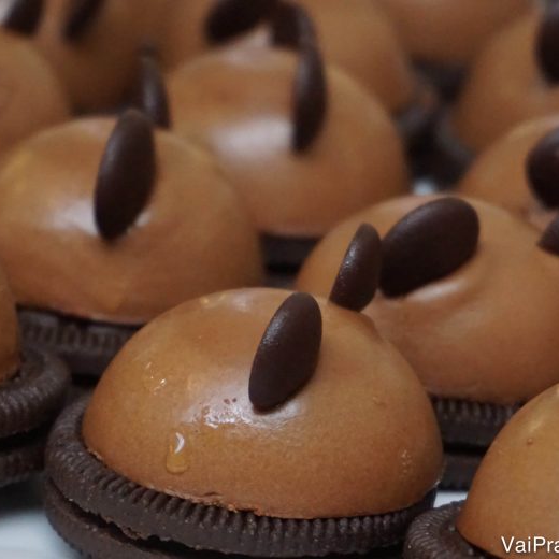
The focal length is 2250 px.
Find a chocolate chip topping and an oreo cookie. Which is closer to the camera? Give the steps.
Chocolate chip topping: at (125, 174), depth ~ 30.7 cm
Oreo cookie: at (188, 522), depth ~ 25.6 cm
Compare the depths: 25.6 < 30.7
Answer: oreo cookie
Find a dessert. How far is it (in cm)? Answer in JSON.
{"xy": [247, 433], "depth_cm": 25.8}
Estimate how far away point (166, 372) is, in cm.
26.6
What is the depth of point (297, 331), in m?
0.257
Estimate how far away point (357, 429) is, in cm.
26.1
